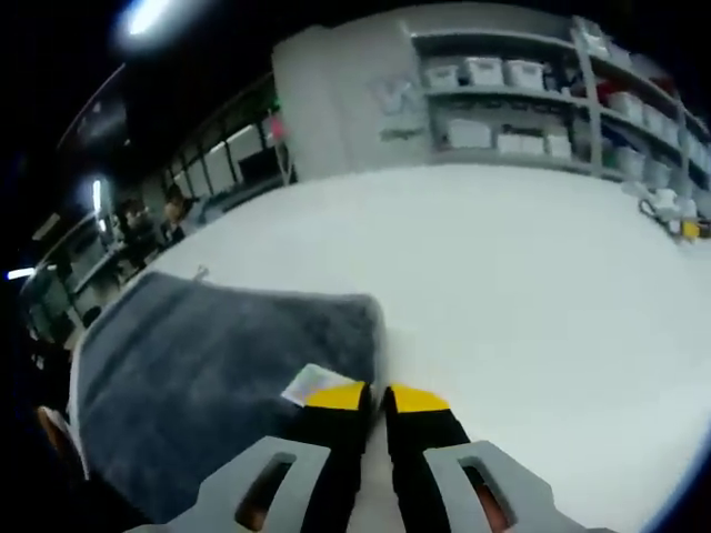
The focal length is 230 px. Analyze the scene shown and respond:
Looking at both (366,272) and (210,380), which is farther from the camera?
(366,272)

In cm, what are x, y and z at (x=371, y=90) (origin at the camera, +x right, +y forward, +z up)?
(0.5, 194.9, 199.4)

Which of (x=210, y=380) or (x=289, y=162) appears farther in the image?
(x=289, y=162)

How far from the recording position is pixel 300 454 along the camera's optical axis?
0.051 m

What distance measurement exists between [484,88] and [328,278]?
1.892 meters

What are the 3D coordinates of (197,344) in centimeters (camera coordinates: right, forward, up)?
(-15.5, 16.2, -6.1)

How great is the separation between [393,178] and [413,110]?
6.446 feet

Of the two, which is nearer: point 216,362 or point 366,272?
point 216,362

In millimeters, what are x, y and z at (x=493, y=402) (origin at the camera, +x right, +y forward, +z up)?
(66, 102, -68)

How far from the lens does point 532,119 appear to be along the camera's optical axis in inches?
60.27

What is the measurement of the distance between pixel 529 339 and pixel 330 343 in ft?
0.440

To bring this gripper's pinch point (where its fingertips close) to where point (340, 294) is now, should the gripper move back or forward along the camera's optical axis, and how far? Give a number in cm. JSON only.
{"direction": "forward", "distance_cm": 7.9}

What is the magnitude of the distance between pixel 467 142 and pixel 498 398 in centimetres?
217.1

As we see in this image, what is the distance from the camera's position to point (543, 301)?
0.501 feet

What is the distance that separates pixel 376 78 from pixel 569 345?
276.9cm

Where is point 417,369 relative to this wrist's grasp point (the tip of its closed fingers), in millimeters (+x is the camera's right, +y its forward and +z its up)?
(16, 4, 0)

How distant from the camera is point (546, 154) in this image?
142.7cm

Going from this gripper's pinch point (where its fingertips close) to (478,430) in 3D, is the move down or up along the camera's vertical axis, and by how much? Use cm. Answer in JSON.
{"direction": "down", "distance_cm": 2.2}

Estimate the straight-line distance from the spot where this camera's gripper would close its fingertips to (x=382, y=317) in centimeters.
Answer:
5.4

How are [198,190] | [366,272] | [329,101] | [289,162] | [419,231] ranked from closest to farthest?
[366,272], [419,231], [329,101], [289,162], [198,190]

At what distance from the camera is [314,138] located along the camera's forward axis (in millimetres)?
2257

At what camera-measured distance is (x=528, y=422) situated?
84mm

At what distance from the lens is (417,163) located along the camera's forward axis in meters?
2.310

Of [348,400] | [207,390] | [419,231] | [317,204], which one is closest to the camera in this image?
[348,400]

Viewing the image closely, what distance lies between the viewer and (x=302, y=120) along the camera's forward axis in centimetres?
215.0

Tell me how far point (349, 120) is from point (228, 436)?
2810 mm

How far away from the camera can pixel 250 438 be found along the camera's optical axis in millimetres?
93
